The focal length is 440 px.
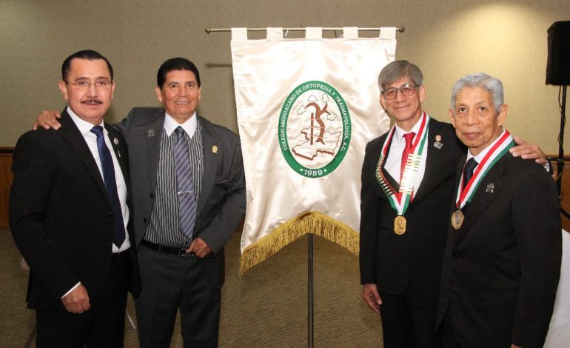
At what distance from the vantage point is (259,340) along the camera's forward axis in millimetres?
3361

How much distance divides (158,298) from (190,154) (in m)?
0.79

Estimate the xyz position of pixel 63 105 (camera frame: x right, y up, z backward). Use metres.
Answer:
(-3.30, 1.02, -6.54)

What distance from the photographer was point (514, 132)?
6.27m

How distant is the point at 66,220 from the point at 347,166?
5.17 feet

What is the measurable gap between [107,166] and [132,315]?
2.24 m

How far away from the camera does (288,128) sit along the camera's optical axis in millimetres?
2699

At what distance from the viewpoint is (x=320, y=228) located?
2.77 metres

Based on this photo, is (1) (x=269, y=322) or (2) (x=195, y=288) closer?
(2) (x=195, y=288)

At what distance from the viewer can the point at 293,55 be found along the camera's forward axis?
2.67 m

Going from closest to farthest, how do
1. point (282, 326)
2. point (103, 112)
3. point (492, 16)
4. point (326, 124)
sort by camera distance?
point (103, 112) → point (326, 124) → point (282, 326) → point (492, 16)

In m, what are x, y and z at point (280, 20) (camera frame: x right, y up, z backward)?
(-0.07, 2.15, -6.14)

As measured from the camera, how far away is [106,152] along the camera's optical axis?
2.07m

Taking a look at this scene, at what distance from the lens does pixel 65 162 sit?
1.90 metres

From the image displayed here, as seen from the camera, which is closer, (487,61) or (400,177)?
(400,177)

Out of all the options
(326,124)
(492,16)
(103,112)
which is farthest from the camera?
(492,16)

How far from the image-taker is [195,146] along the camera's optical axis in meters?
2.41

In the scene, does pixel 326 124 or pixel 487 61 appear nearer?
pixel 326 124

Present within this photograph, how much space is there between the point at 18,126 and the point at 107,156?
5.53 metres

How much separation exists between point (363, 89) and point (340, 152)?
1.33 feet

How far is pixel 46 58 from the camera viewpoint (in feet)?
21.0

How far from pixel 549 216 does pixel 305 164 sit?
1.47 m

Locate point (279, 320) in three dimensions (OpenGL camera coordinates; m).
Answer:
(-0.05, -1.23, -3.70)
